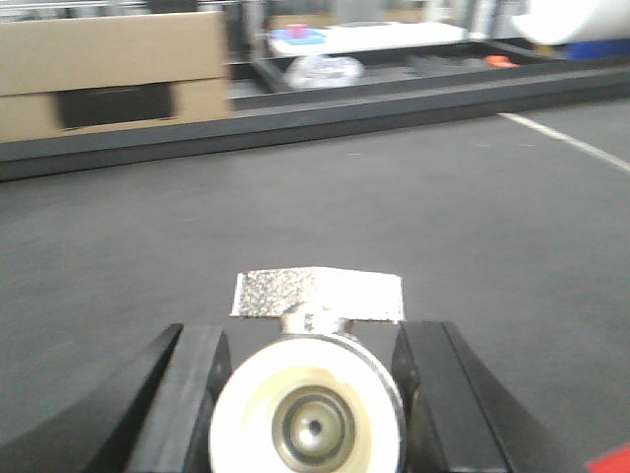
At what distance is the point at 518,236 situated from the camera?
0.781 meters

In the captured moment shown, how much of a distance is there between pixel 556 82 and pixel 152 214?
42.60 inches

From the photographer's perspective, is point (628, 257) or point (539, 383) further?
point (628, 257)

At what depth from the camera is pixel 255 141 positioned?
1.058 meters

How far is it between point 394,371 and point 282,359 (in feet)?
0.077

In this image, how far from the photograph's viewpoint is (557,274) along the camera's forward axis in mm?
695

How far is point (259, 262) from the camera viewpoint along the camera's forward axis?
0.722 metres

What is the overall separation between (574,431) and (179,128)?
33.65 inches

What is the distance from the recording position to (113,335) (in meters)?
0.601

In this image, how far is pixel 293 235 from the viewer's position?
78.9 centimetres

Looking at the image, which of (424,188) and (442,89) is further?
(442,89)

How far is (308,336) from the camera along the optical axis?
105 millimetres

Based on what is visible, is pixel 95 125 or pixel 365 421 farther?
pixel 95 125

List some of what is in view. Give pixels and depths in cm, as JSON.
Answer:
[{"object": "valve", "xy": [308, 415], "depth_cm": 9.6}, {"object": "cardboard box", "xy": [107, 75], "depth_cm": 99.0}, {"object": "dark grey conveyor", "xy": [295, 197], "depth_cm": 90.1}]

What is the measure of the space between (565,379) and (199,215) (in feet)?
1.938

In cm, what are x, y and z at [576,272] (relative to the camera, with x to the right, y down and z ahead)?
(38.8, 8.1, 69.7)

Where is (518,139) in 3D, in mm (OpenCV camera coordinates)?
(500, -176, 1137)

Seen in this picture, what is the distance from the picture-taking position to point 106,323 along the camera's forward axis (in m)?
0.620
